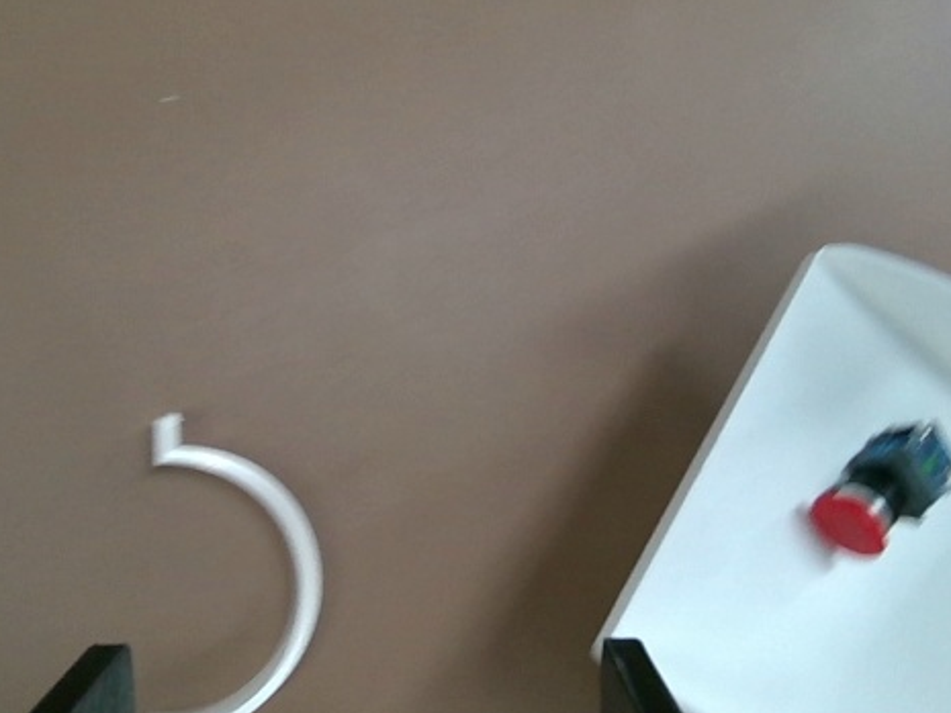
(1) Sideways, where's the red button compared to the fingertips?
Solution: right 24.5 cm
(2) By how much should the gripper move forward to bring its tips level with the red button?
Solution: 26.9 cm
